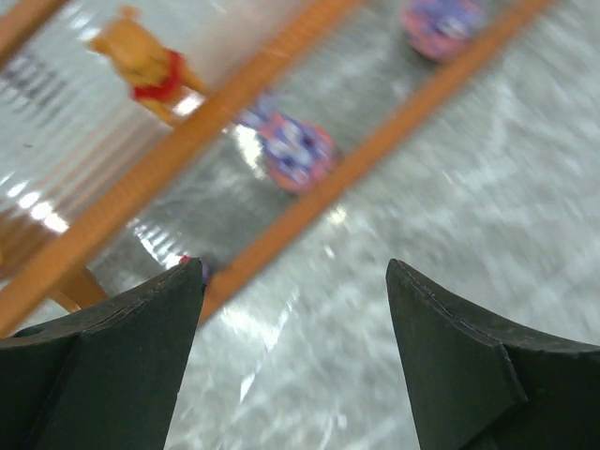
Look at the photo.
**Question:** With 0.1 metres more along my pointing direction, would I still be short of the small orange bear toy at (157, 72)?
1. Yes
2. No
**Answer:** 2.

**Question:** Is the gripper currently to the right of the small orange bear toy at (157, 72), so that it must move left?
1. No
2. Yes
**Answer:** 2.

